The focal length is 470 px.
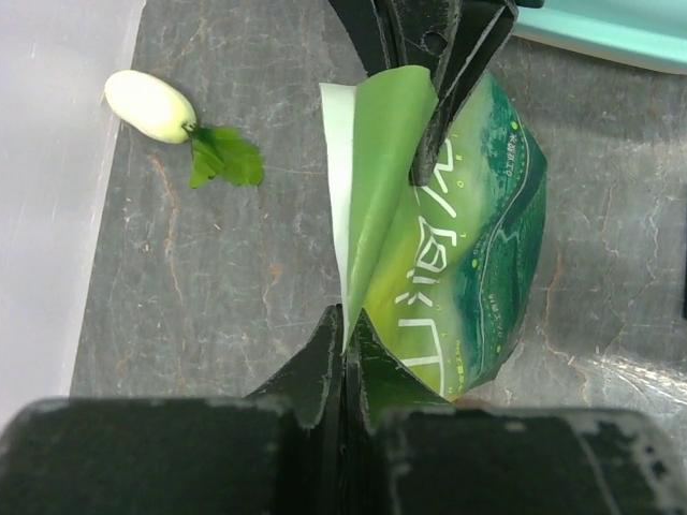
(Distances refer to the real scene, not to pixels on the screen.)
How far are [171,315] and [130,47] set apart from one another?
328mm

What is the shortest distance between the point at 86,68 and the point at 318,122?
0.293 m

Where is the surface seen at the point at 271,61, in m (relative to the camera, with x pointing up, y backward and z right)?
(0.203, -0.481, -0.075)

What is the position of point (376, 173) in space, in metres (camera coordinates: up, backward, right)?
(0.022, -0.121, 0.009)

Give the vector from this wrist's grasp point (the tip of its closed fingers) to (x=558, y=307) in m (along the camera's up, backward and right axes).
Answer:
(-0.021, -0.222, 0.173)

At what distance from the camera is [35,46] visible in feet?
1.585

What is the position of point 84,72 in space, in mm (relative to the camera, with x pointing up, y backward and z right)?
(212, -532, -296)

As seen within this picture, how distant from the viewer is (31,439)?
0.107ft

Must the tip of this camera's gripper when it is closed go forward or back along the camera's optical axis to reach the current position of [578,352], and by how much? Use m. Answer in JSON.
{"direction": "forward", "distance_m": 0.216}

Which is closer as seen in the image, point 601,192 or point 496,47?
point 496,47

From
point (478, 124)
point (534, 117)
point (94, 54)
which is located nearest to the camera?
point (478, 124)

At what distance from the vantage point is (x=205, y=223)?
51.9cm

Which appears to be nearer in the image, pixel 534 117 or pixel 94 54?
pixel 534 117

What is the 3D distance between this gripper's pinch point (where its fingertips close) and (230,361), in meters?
0.392

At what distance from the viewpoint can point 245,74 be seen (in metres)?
0.495

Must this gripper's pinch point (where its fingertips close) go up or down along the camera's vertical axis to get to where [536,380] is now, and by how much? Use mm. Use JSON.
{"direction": "down", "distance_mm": 83}

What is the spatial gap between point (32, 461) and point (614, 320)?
39.9 cm

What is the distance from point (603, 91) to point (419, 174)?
0.251 m

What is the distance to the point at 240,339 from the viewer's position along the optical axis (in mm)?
501

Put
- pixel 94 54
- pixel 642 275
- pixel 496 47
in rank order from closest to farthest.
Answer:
pixel 496 47, pixel 642 275, pixel 94 54

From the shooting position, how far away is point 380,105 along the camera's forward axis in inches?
4.93

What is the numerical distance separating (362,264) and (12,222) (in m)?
0.538

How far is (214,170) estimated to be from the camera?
45.5cm

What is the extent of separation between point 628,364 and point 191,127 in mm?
467

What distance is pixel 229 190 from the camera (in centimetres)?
50.5

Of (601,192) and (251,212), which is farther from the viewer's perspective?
(251,212)

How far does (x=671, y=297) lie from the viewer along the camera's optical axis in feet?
1.111
